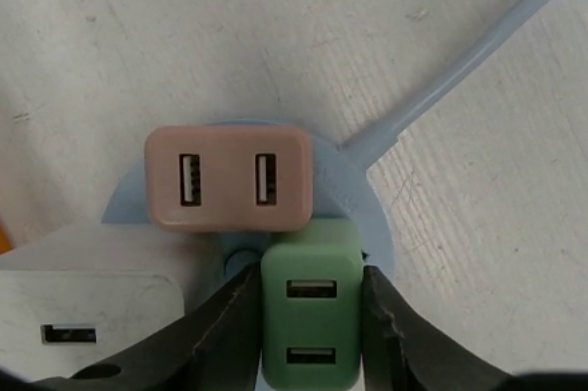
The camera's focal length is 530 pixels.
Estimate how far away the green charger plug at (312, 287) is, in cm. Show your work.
Real size ≈ 4.6 cm
Opposite edges: (312, 220), (312, 390)
Size in the image = 390 - 220 = 170 px
Distance = focal length * real size / size in the image = 530 * 4.6 / 170 = 14.3 cm
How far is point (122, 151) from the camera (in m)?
0.196
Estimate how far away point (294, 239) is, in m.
0.137
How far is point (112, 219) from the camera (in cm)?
17.0
